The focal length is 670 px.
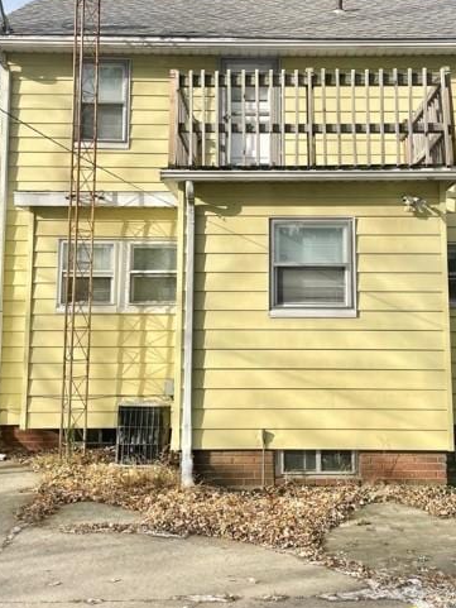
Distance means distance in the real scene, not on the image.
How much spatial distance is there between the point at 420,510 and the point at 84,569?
3.18m

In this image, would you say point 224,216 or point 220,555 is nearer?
point 220,555

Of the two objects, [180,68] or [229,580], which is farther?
[180,68]

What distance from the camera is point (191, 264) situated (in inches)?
282

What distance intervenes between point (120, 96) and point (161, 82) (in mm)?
614

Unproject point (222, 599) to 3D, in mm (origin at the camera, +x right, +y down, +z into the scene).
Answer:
(-28, 1895, 4489)

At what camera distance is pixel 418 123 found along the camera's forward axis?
7.29 metres

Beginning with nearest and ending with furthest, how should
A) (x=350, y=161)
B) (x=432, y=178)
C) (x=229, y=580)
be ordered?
(x=229, y=580) → (x=432, y=178) → (x=350, y=161)

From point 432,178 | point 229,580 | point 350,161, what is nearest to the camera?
point 229,580

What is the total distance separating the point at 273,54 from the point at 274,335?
452cm

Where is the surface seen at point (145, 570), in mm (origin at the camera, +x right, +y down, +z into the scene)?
(-586, 1906, 5018)

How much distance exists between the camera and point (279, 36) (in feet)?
30.3

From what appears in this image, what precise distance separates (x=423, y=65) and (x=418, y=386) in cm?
483

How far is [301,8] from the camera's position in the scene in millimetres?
10708

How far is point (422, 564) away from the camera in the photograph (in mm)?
5078

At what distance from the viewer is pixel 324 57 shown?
940 cm

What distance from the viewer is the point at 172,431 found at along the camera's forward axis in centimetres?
744

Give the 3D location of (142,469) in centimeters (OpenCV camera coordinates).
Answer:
(-94, 180, 756)

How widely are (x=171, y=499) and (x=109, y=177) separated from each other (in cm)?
471

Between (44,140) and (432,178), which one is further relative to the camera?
(44,140)

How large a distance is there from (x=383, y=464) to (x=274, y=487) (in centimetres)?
117

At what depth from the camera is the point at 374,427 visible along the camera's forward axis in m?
7.07

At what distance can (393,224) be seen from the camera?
7.15 m
